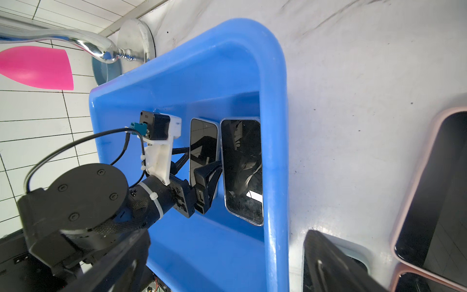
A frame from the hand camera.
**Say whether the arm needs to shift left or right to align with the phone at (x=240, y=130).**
My answer: right.

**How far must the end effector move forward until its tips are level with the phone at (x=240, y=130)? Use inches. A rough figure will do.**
6 inches along the approach axis.

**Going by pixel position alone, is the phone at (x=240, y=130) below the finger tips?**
No.

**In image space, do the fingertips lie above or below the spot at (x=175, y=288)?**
In the 2D image, the fingertips are above the spot at (x=175, y=288).

